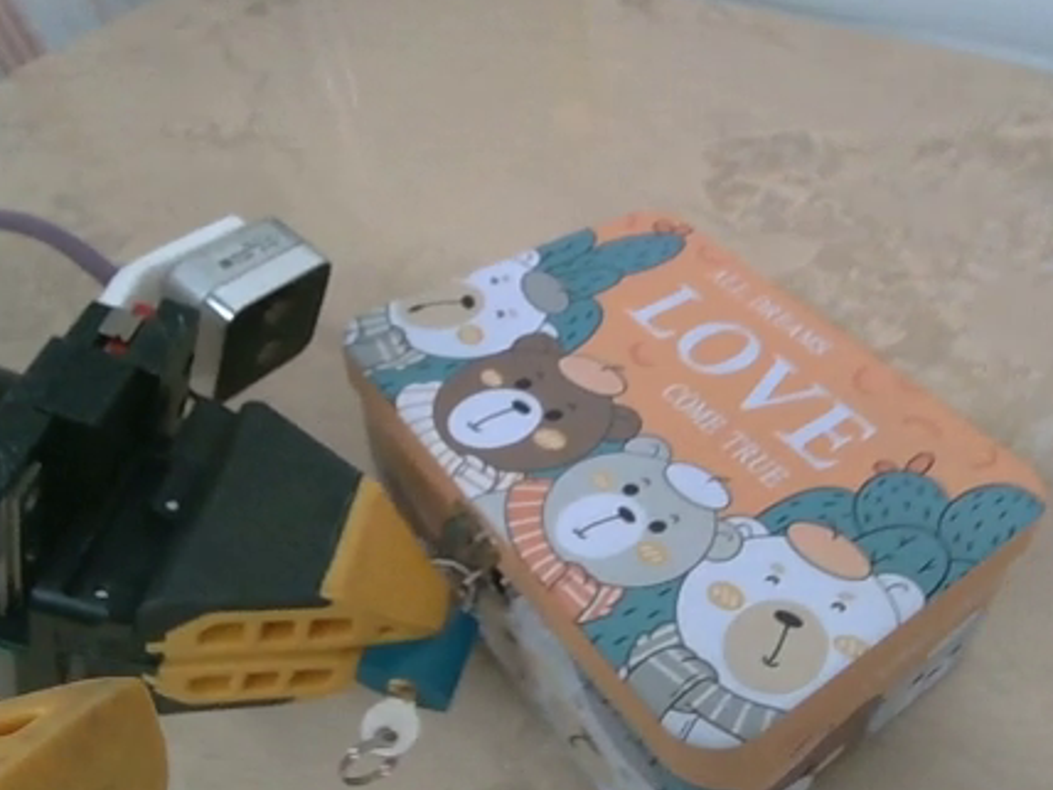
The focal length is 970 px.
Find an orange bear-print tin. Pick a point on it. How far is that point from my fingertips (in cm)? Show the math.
Where the fingertips would meet: at (633, 727), depth ≈ 9.4 cm
Orange bear-print tin: at (744, 542), depth ≈ 24.7 cm
Ahead = object depth - fingertip depth = 24.7 - 9.4 = 15.3 cm
Right of the fingertips ≈ 2.9 cm
Down from the fingertips ≈ 0.8 cm
Straight-line distance = √(ahead² + right² + down²) = √(15.3² + 2.9² + 0.8²) = 15.6 cm
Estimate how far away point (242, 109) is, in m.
0.568
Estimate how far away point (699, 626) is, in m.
0.228
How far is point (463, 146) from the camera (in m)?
0.522
